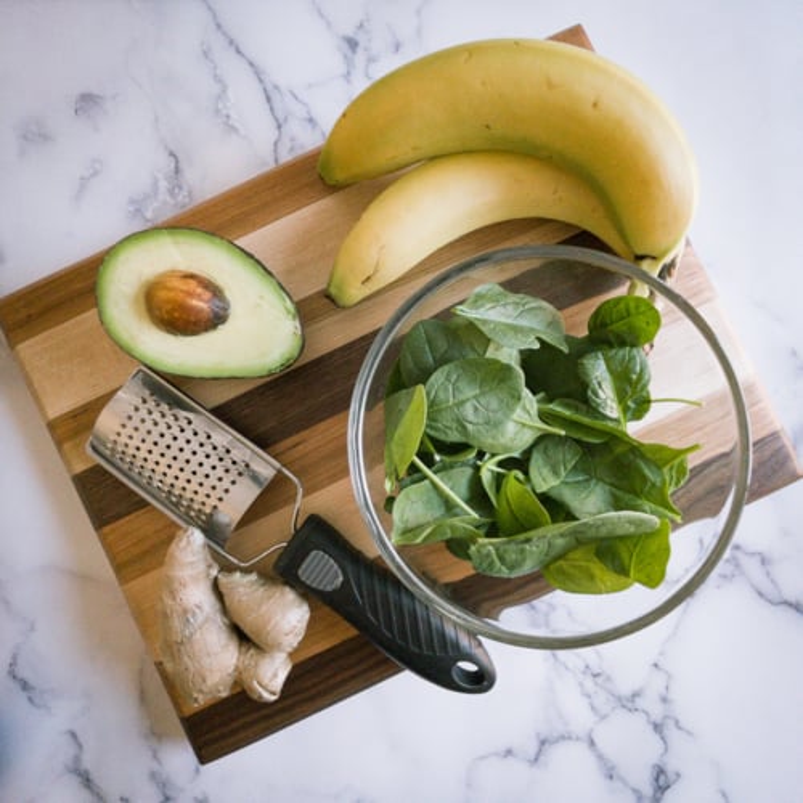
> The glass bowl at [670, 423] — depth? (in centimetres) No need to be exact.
67 cm
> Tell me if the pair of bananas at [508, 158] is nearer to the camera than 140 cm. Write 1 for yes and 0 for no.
1
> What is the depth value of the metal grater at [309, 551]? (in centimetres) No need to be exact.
67 cm
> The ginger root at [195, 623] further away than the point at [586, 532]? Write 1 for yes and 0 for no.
1
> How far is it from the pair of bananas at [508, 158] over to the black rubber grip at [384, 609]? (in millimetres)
223 mm
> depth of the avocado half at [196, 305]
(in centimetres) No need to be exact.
63 cm
